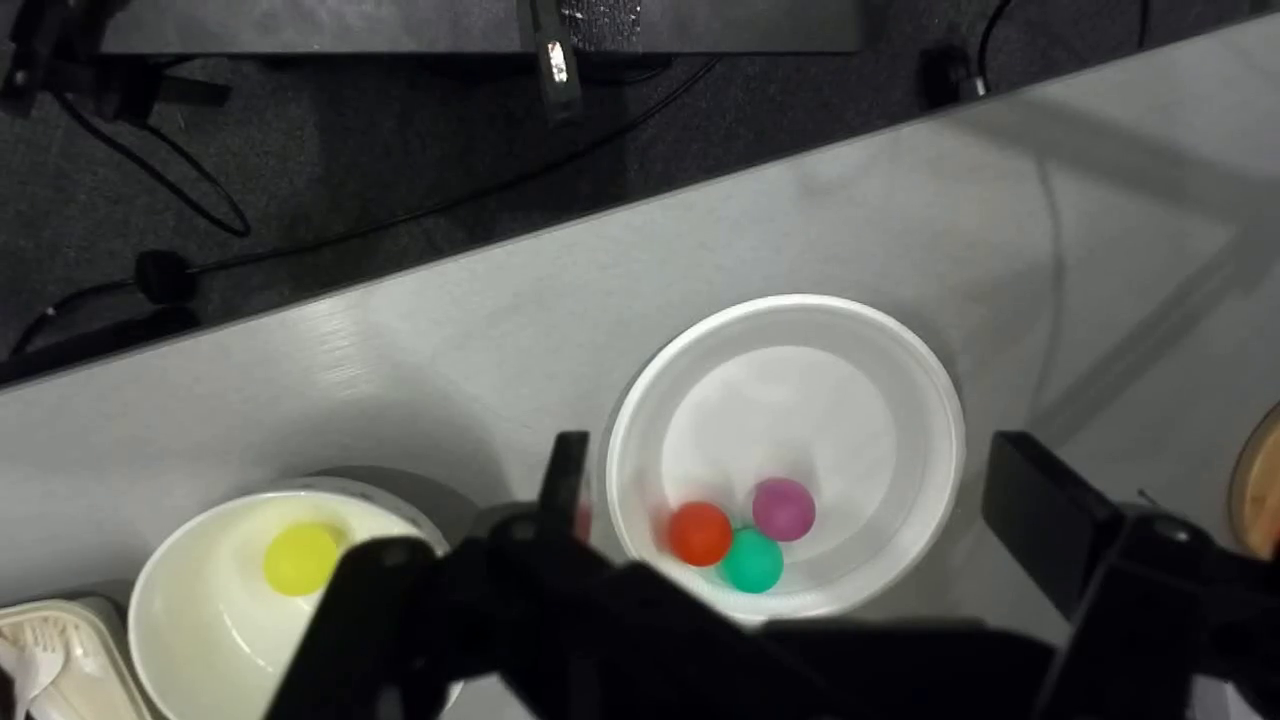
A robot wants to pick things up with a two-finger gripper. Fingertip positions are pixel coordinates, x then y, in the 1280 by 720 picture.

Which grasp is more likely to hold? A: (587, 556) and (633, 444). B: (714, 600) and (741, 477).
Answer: B

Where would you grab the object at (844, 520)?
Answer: [[674, 570], [752, 466]]

